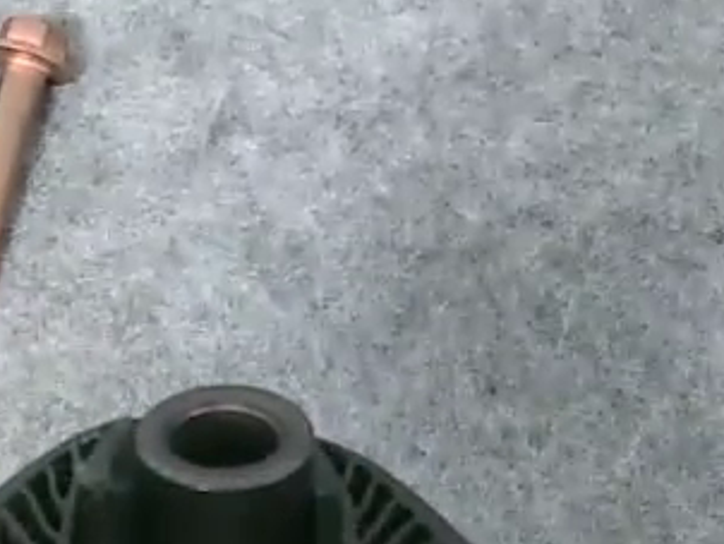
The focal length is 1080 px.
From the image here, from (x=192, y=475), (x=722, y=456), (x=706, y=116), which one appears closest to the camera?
(x=192, y=475)

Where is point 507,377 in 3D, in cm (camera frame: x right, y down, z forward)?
(3.0, 2.2, 22.6)

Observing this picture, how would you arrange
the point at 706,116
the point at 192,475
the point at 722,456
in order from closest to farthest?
1. the point at 192,475
2. the point at 722,456
3. the point at 706,116

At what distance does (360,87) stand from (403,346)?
61mm

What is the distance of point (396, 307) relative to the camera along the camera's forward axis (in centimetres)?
23.1

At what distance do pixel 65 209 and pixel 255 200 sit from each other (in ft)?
0.142

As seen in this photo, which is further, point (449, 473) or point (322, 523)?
point (449, 473)

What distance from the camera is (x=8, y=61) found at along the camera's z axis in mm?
237

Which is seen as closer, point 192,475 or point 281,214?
point 192,475

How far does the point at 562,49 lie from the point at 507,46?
0.012m

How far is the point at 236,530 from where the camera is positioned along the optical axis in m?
0.113

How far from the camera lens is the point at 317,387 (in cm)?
22.7

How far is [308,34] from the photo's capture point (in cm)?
25.0

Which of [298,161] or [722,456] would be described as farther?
[298,161]

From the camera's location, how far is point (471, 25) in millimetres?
249

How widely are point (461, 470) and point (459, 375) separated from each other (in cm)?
2.0

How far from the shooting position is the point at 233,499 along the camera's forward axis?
0.111 metres

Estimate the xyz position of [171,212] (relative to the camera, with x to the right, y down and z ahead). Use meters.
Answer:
(-0.043, -0.013, 0.239)

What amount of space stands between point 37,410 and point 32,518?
0.407 ft

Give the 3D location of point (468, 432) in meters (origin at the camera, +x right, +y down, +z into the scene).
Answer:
(0.022, 0.033, 0.223)

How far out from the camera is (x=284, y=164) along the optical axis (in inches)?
9.50

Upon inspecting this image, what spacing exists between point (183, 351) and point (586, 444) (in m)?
0.086

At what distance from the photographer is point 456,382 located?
22.6 cm
